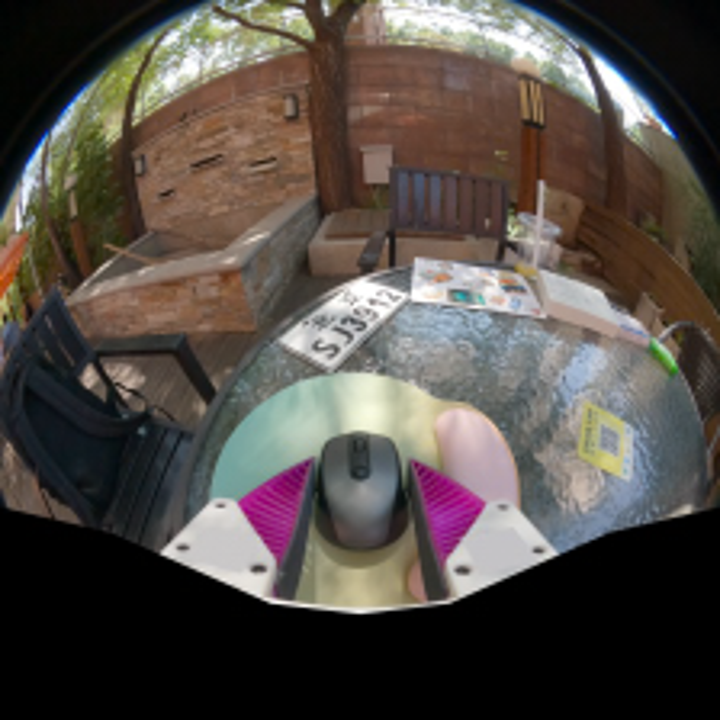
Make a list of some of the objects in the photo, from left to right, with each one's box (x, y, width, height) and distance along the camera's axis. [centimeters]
round mouse pad: [209, 373, 260, 235], 24.0 cm
brown wooden chair: [357, 167, 157, 106], 94.2 cm
colorful magazine: [411, 257, 135, 61], 42.9 cm
clear plastic cup: [514, 212, 48, 58], 38.2 cm
white book: [537, 270, 83, 68], 34.2 cm

